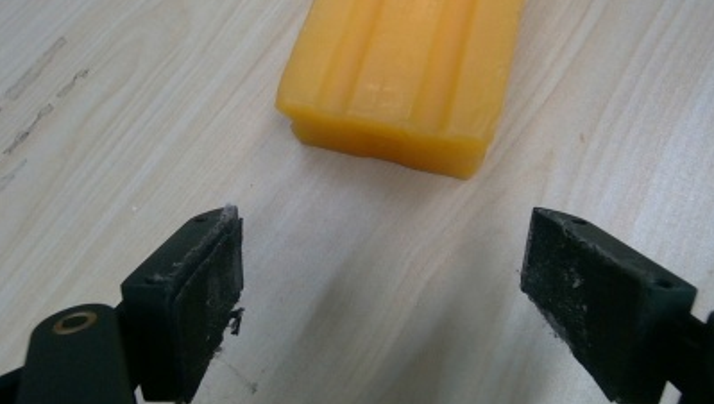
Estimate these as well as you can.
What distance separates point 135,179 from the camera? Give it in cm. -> Its depth is about 15.8 centimeters.
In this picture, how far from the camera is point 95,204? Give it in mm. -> Close to 157 millimeters.
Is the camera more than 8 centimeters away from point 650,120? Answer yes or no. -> yes
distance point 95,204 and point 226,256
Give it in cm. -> I'd say 10.6 centimeters.
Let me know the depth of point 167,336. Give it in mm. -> 65 millimeters.
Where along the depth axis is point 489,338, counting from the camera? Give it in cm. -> Depth: 12.4 centimeters.
